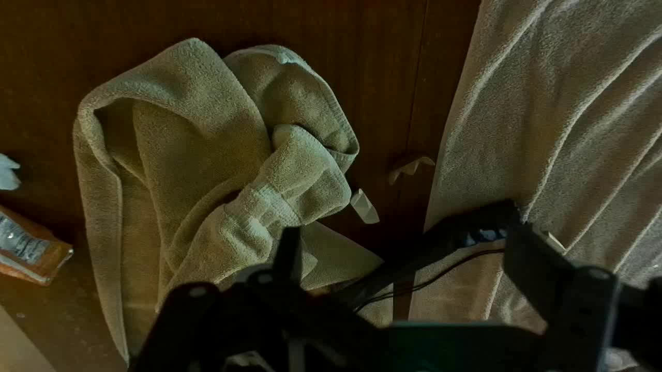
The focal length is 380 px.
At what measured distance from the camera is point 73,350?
0.861 metres

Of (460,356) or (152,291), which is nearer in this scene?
(460,356)

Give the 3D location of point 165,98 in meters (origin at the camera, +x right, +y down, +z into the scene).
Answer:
(-0.206, -0.111, 0.468)

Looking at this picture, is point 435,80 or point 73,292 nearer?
point 435,80

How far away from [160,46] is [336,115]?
244 millimetres

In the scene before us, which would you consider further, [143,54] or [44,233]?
[44,233]

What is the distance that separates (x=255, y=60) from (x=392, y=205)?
331 millimetres

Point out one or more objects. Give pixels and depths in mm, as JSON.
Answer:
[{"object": "cloth", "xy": [476, 172], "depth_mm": 623}, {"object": "crumpled tan towel", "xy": [207, 154], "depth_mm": 542}, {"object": "brown table", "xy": [382, 77], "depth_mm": 522}]

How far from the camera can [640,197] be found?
68.7 centimetres

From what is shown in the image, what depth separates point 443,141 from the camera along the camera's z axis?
585 millimetres

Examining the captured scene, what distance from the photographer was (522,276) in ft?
0.484

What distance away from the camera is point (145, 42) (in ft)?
1.564

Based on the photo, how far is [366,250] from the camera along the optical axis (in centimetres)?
70.8

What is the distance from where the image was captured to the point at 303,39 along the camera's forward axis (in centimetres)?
48.6

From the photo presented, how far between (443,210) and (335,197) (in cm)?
20.9

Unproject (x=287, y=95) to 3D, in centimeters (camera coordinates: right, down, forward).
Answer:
(-6.0, -12.4, 51.0)

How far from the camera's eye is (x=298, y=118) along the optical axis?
20.67 inches

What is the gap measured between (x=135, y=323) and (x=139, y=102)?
50.6 cm
